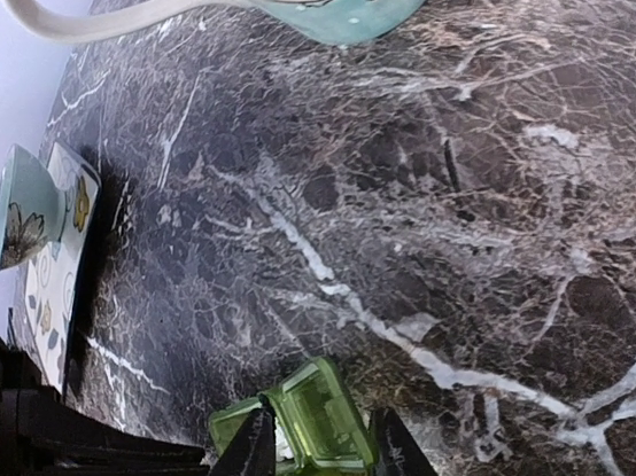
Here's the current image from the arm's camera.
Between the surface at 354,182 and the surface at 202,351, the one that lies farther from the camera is the surface at 202,351.
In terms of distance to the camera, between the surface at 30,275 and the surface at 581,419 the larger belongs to the surface at 30,275.
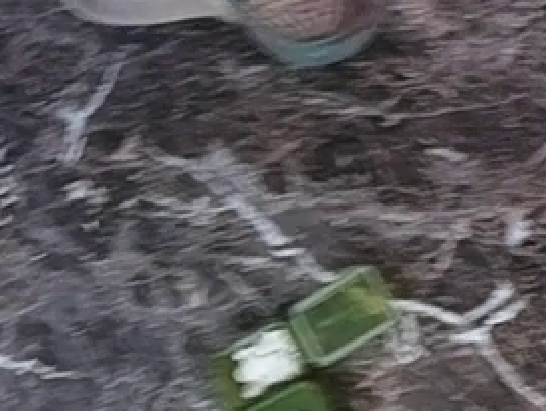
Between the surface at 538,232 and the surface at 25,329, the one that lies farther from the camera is the surface at 25,329.
